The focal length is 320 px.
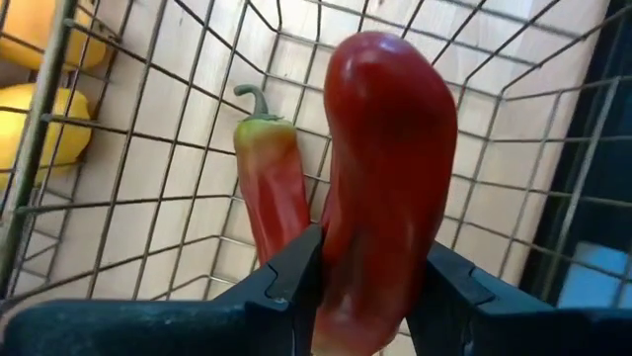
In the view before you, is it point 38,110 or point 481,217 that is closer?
point 38,110

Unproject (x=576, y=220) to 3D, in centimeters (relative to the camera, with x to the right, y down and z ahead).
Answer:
(18.3, 2.7, 22.5)

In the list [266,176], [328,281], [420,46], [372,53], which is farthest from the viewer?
[420,46]

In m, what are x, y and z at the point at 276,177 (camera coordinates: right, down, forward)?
(-0.025, -0.002, 0.191)

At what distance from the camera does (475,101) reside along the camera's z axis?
0.725 ft

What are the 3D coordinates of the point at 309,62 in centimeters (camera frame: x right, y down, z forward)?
(-0.6, -8.1, 21.9)

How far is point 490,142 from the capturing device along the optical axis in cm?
22.2

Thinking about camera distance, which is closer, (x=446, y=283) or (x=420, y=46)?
(x=446, y=283)

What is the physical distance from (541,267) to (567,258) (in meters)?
0.017

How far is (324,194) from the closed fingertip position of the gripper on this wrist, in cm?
11.4

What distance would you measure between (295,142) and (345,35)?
8.5 cm

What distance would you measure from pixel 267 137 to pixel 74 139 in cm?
13.1

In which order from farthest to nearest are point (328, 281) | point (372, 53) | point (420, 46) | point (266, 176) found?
point (420, 46)
point (266, 176)
point (328, 281)
point (372, 53)

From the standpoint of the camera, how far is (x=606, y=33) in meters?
0.217

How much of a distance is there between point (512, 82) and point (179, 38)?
231 mm

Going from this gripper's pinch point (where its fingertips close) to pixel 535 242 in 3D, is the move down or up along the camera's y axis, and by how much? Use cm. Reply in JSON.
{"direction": "down", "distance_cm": 2.5}

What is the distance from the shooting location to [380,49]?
0.062 metres

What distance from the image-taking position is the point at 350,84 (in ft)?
0.207

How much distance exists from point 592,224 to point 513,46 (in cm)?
13.7

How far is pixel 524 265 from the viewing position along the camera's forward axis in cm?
22.8

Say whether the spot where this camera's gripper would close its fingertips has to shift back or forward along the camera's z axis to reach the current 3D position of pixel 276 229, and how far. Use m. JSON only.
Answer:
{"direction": "forward", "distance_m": 0.078}

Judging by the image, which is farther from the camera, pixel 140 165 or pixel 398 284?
pixel 140 165

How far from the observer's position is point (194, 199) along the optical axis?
0.210m

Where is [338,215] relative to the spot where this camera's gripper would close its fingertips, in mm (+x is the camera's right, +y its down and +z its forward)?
(-5, -11, -31)

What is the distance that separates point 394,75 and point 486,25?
20.5 centimetres

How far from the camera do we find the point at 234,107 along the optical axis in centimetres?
20.3

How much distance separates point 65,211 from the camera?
22.4 centimetres
